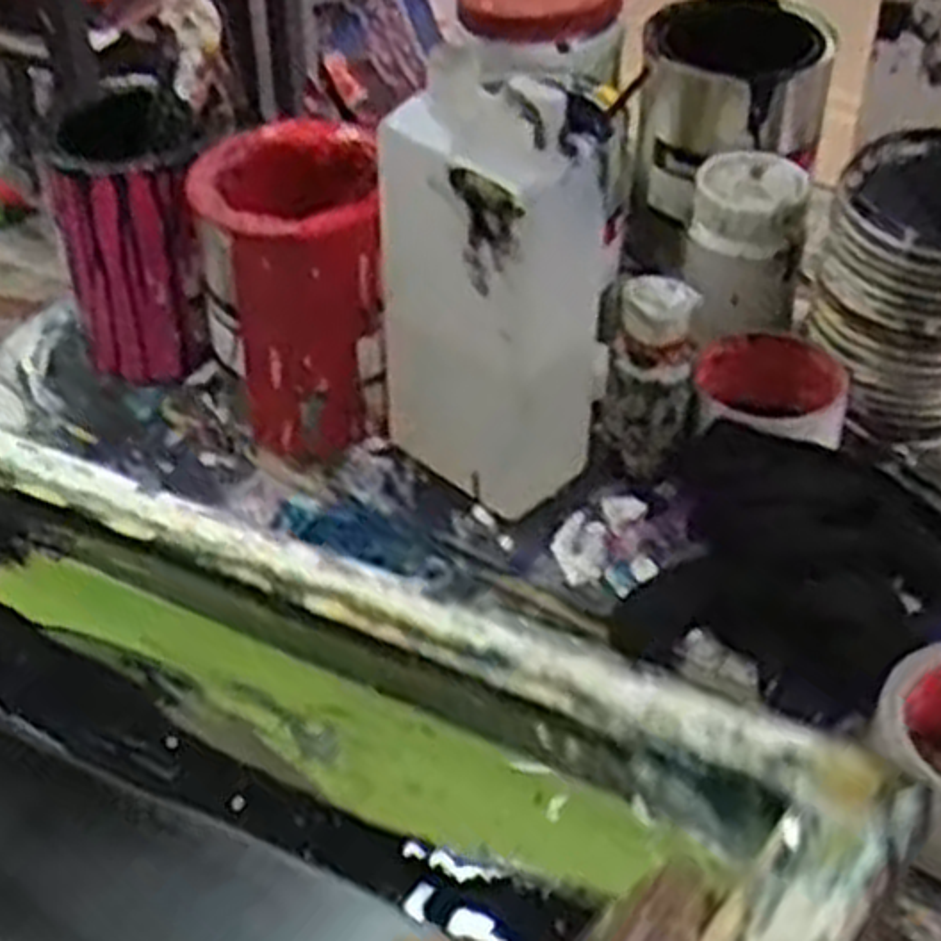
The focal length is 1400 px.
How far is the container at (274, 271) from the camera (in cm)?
74.3
